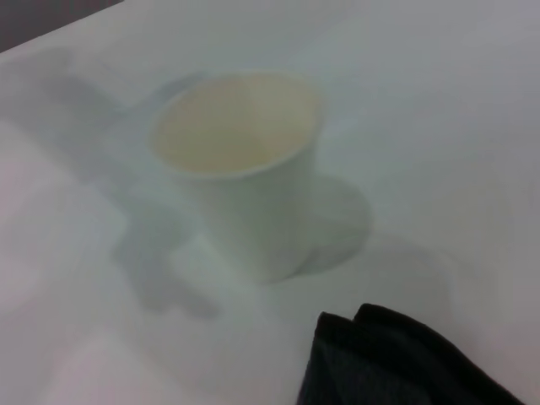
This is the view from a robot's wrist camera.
Is the spot at (445, 326) nearer the camera than the spot at (270, 35), or is it the reverse? Answer: The spot at (445, 326)
please estimate depth for the spot at (437, 51) Answer: 36.3 cm
how far the spot at (138, 363) from the spot at (154, 40) Answer: 30.5 cm
Please report the distance between the lens and the spot at (368, 127). Answer: 32.2 cm
